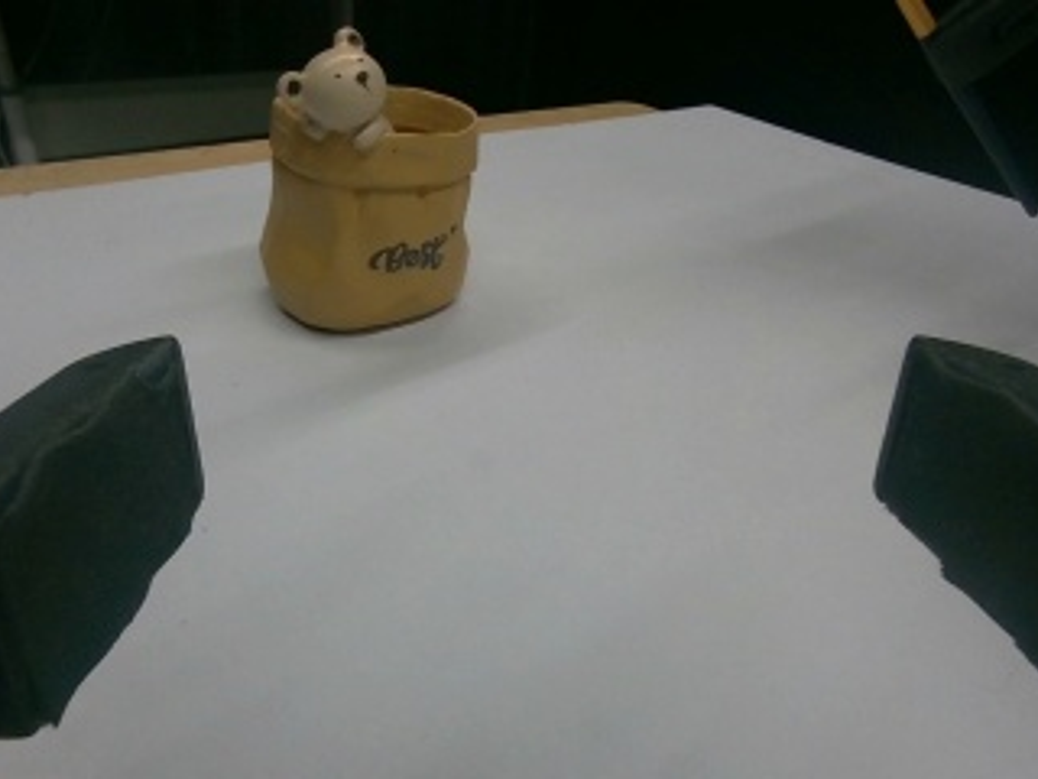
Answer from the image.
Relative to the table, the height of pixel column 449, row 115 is 7.4 centimeters.
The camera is 15.0 centimeters above the table.
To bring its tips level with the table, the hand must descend 9.3 centimeters.
